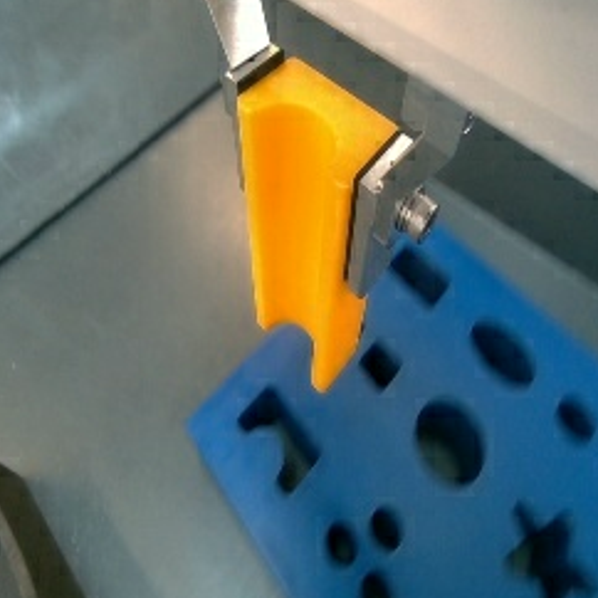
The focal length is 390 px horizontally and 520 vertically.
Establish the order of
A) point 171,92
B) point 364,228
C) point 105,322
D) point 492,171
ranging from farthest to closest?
1. point 171,92
2. point 492,171
3. point 105,322
4. point 364,228

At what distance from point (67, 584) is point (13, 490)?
0.062m

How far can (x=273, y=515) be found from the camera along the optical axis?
225 mm

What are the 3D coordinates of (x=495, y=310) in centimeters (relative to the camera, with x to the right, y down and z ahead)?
(14.4, 0.6, 28.4)

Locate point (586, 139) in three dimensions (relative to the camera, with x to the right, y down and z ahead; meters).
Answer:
(0.045, -0.019, 0.061)

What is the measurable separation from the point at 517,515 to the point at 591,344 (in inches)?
6.57

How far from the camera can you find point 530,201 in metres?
0.356

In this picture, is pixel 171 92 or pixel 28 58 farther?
pixel 171 92

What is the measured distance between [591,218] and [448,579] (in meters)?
0.263

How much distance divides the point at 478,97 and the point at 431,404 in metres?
0.211

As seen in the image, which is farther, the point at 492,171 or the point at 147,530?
the point at 492,171

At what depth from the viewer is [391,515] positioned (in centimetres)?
22.7

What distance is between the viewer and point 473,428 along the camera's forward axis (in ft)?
0.826

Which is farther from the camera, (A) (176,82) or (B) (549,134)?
(A) (176,82)

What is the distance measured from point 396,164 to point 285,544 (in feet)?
0.582

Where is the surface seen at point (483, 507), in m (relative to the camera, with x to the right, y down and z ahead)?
(0.107, 0.091, 0.225)

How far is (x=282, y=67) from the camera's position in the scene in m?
0.134

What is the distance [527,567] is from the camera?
244mm

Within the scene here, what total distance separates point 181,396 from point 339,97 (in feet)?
0.790

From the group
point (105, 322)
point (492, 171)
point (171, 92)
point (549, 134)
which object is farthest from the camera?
point (171, 92)

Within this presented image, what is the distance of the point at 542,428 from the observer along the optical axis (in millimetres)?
245

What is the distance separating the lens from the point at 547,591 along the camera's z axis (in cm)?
22.5

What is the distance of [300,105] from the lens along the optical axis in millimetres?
126
